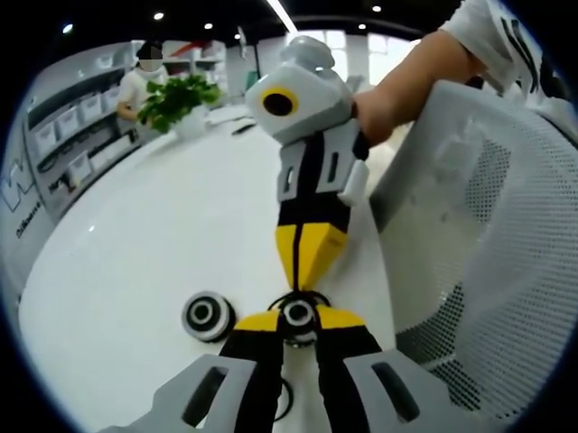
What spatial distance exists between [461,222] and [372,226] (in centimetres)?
10.1

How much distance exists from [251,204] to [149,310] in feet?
0.607

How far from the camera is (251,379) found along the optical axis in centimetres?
4.6

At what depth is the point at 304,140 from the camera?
6.31 inches

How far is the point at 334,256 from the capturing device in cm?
12.8

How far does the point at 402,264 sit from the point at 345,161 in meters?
0.142

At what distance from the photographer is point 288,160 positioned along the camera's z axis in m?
0.169

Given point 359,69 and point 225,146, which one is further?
point 359,69

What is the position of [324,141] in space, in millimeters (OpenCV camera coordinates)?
(24, -64, 142)

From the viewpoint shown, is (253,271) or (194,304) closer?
(194,304)

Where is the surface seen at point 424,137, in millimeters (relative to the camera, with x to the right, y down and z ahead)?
(151, -98, 170)

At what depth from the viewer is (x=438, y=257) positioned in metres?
0.149

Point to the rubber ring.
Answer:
(300,296)

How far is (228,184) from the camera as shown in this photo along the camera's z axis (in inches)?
11.95

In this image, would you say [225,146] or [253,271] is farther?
[225,146]

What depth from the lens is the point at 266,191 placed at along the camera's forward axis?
274 millimetres

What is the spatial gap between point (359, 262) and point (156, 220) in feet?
0.964

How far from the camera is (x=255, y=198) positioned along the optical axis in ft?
0.862
